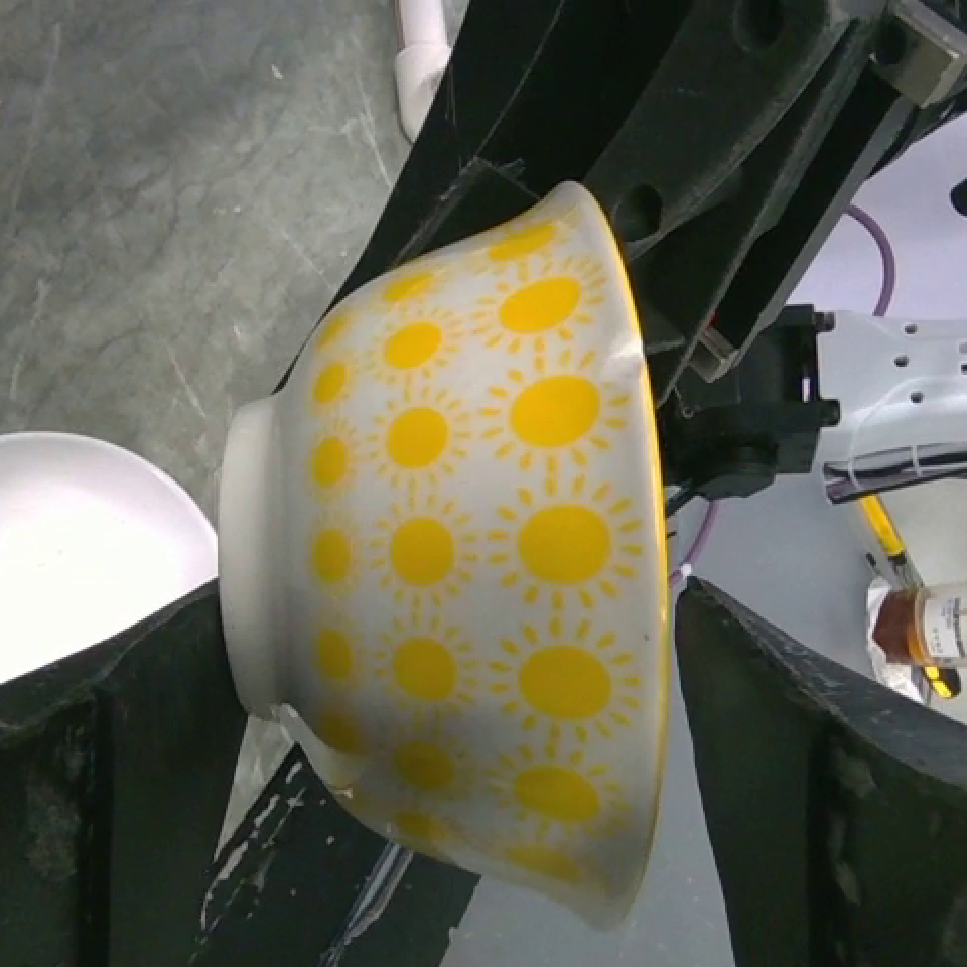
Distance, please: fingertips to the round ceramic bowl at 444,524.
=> 5.0 cm
